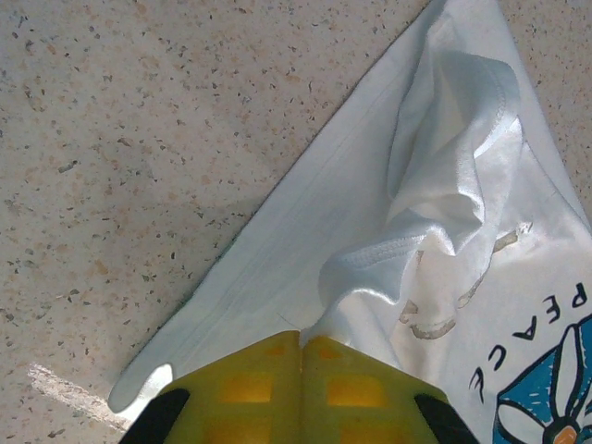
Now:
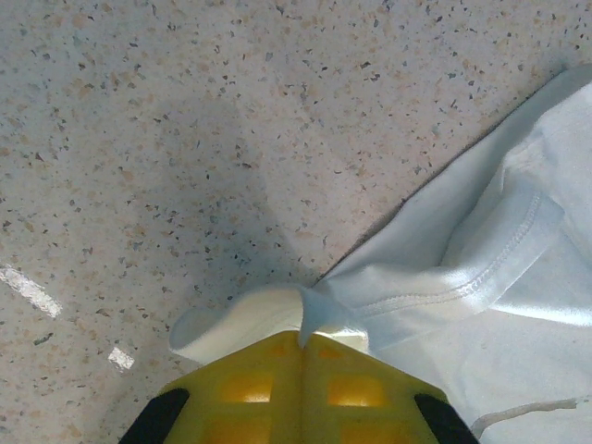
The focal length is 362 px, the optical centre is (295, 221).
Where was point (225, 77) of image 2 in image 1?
out of view
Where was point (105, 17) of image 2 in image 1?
out of view
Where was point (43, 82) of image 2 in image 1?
out of view
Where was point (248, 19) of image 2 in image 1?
out of view
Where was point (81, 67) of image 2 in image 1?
out of view
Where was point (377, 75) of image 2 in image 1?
out of view
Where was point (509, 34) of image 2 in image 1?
out of view
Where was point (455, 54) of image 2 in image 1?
out of view
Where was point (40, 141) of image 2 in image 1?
out of view
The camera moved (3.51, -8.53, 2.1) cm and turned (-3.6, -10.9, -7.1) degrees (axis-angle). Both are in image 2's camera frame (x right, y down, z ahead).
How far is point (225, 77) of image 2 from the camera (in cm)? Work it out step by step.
Match in image 1: out of view, so can't triangulate
Depth: about 13.5 cm
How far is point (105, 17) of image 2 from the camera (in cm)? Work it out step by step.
Match in image 1: out of view, so can't triangulate
Depth: about 12.1 cm
